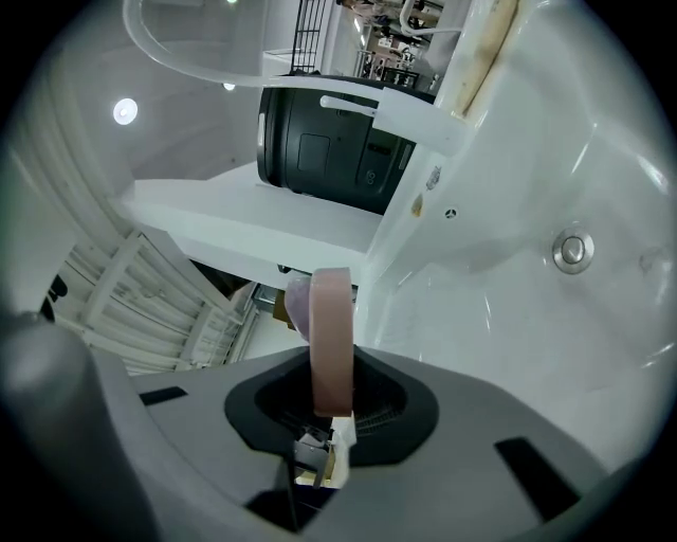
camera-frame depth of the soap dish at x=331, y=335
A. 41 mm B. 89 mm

B

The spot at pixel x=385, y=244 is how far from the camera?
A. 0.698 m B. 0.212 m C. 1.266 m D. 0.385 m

D

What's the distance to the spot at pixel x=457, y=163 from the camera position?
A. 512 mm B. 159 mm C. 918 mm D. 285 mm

B

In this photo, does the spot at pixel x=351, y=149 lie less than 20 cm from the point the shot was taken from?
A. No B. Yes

A

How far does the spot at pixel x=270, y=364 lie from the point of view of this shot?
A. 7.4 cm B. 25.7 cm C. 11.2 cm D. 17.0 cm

A

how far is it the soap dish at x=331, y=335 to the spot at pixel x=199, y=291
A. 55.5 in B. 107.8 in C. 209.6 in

B

